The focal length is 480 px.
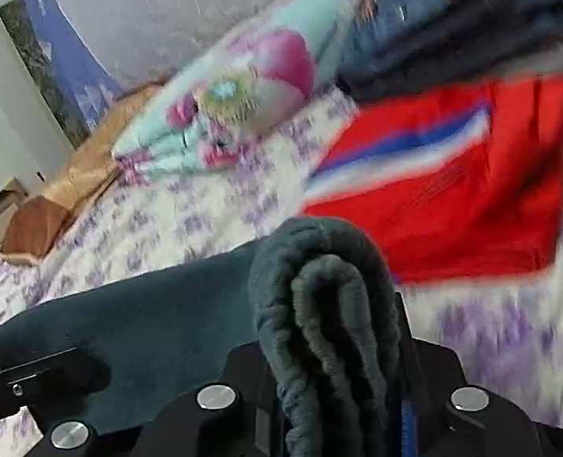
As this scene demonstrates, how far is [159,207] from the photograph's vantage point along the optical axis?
0.672 metres

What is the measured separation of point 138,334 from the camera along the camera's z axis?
0.192m

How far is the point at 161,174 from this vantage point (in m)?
0.790

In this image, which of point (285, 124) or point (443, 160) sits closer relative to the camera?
point (443, 160)

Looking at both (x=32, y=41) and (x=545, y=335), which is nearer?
(x=545, y=335)

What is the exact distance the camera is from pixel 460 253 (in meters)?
0.262

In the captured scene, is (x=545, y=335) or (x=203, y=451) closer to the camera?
(x=203, y=451)

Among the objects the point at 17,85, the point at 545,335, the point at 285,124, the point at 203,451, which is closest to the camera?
the point at 203,451

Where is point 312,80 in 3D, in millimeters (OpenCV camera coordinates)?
(41, -210, 661)

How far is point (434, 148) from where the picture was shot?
32.4 centimetres

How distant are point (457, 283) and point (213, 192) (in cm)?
37.8

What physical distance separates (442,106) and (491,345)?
0.621 ft

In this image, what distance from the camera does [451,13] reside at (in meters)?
0.328

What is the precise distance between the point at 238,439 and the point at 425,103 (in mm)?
319

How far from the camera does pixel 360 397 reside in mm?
92

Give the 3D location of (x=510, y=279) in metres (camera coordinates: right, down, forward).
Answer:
(0.123, 0.030, 0.241)

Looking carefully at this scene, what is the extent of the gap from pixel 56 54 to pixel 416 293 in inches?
70.26

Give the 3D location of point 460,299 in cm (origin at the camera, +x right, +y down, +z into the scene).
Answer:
(9.8, 4.1, 25.2)

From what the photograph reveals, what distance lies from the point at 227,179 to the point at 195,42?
0.676m

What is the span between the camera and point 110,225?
2.436 ft

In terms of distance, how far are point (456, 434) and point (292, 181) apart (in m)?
0.441

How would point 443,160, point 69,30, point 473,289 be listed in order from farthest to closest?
point 69,30 → point 443,160 → point 473,289

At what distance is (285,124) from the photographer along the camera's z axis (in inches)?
25.08
